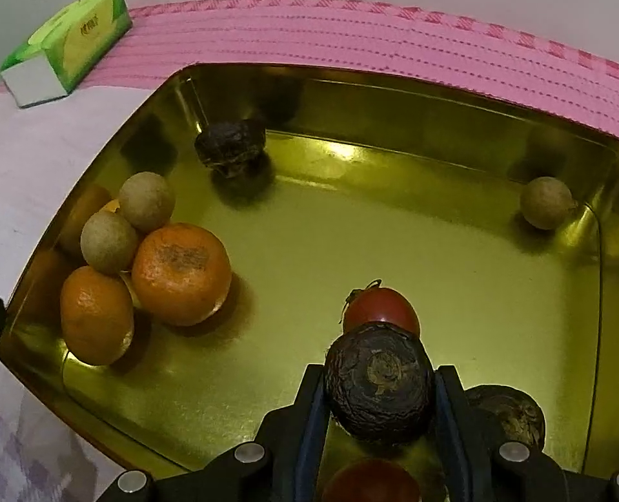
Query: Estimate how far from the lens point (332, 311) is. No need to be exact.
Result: 16 centimeters or so.
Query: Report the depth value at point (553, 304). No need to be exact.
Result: It's roughly 15 centimeters from the lens.
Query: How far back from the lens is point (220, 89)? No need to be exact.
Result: It's about 20 centimeters away.
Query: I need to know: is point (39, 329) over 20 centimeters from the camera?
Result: no
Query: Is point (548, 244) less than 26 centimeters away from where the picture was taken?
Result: yes
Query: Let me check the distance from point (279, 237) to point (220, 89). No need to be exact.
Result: About 9 centimeters.
